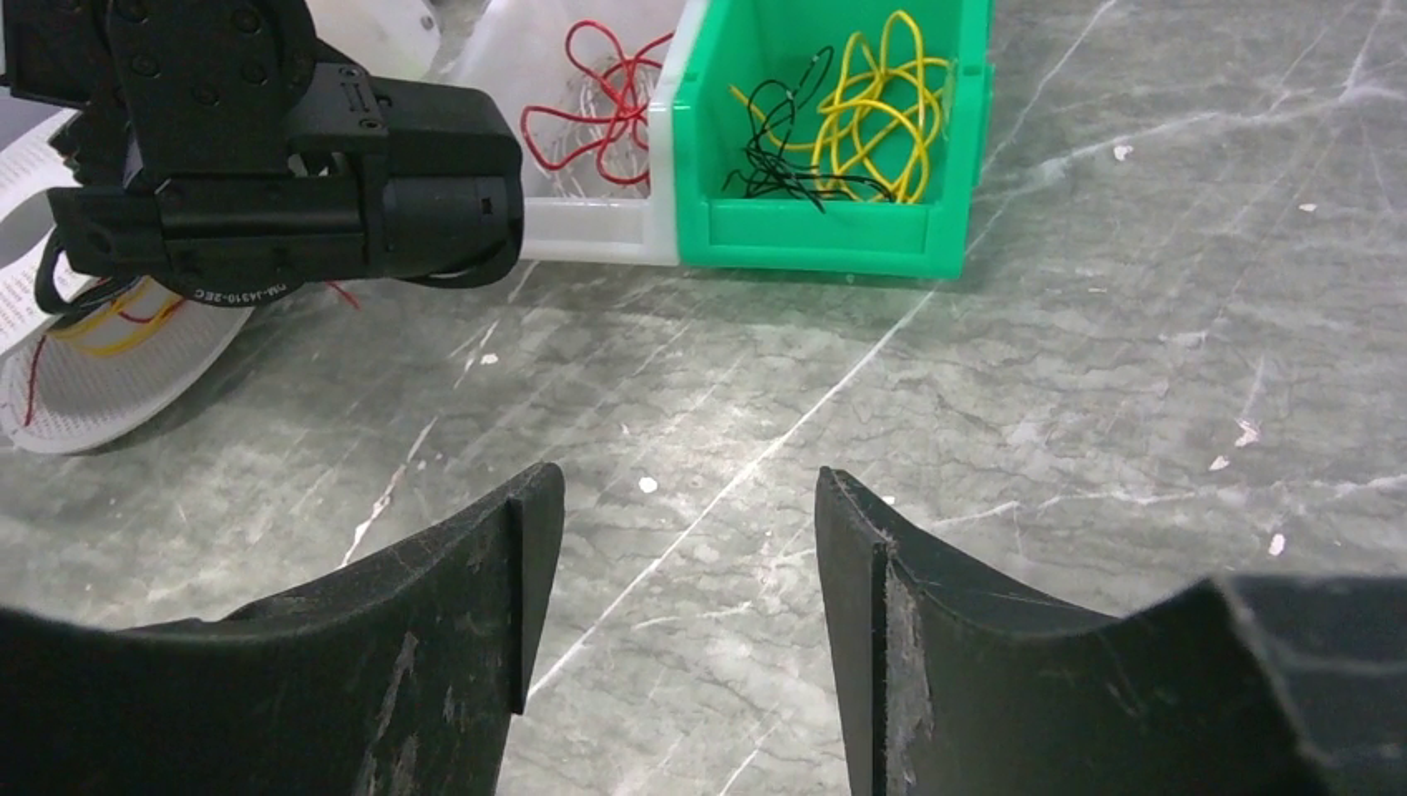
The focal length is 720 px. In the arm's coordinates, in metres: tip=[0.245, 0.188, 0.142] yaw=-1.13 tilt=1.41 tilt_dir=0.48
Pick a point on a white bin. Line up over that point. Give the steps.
White bin: at (598, 223)
Where the gripper would land: (781, 629)
Offset right in the picture: about -0.071 m
Offset up in the picture: about 0.174 m
Picture right, in the arm's axes = (cos(yaw), sin(yaw)) = (cos(-1.13), sin(-1.13)) = (0.427, -0.904)
Picture up, in the arm's axes = (-sin(yaw), cos(yaw)) = (0.904, 0.427)
Move = offset right * picture right + offset up * picture up = -0.071 * (0.427, -0.904) + 0.174 * (0.904, 0.427) = (0.127, 0.138) m
Goal = tip + move = (0.245, 0.188) + (0.127, 0.138) = (0.372, 0.326) m
Length of the move = sqrt(0.127^2 + 0.138^2) = 0.188 m
Lined up already (within 0.02 m)? 0.188 >= 0.02, so no
